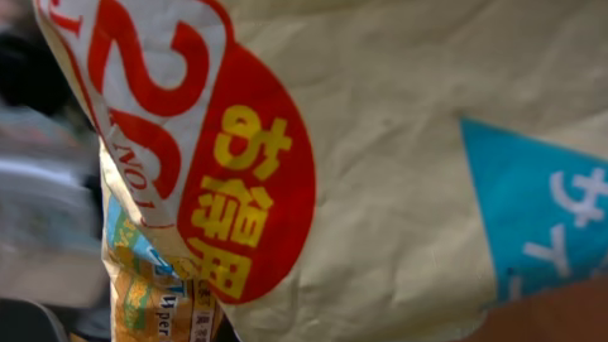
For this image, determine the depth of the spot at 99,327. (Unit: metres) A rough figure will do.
~0.38 m

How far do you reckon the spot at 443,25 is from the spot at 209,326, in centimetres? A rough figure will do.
~9 cm

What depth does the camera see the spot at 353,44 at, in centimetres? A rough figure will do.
~8 cm

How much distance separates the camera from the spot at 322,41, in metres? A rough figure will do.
~0.07 m

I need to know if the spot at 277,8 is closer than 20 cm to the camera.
yep

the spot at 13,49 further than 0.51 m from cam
nope

